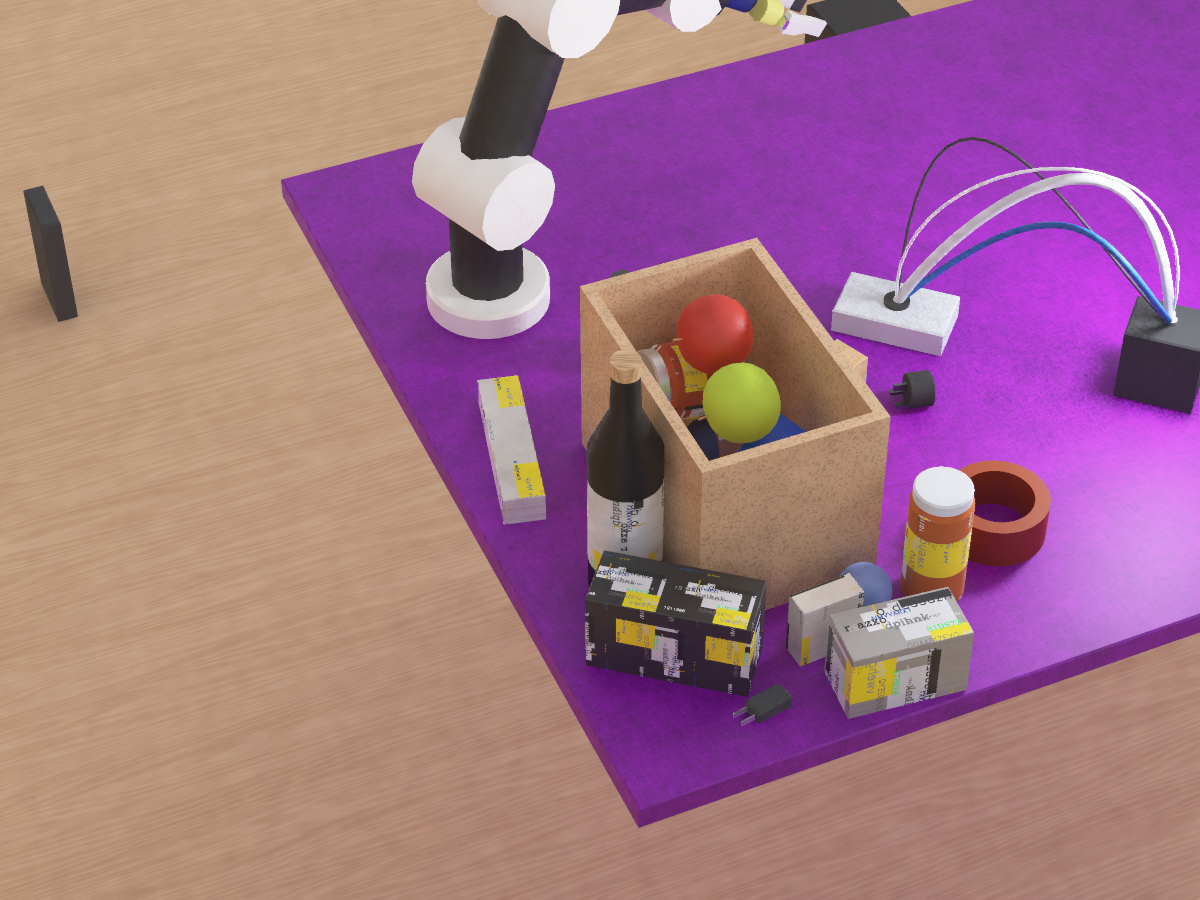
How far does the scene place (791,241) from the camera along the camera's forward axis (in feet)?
10.077

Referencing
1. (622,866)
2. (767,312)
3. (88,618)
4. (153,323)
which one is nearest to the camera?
(767,312)

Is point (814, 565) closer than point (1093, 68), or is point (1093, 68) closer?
point (814, 565)

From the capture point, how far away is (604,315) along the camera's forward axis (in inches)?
103.79

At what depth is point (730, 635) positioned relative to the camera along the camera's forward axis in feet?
8.207

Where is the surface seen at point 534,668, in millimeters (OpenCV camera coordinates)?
(-96, 319, 3822)

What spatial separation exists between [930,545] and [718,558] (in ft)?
0.690

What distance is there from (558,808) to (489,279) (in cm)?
99.4

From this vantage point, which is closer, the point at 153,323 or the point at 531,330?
the point at 531,330

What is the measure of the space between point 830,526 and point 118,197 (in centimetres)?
237.3

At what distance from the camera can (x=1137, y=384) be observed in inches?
112.11

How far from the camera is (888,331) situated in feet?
9.587

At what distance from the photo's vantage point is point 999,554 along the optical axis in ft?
8.765

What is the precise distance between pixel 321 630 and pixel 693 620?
57.89 inches

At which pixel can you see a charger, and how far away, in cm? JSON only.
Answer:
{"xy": [915, 390], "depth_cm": 283.3}

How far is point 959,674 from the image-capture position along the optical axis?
254.0 centimetres

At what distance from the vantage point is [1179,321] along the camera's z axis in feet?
9.255

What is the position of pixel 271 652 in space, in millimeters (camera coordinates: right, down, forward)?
(-483, 298, 3847)
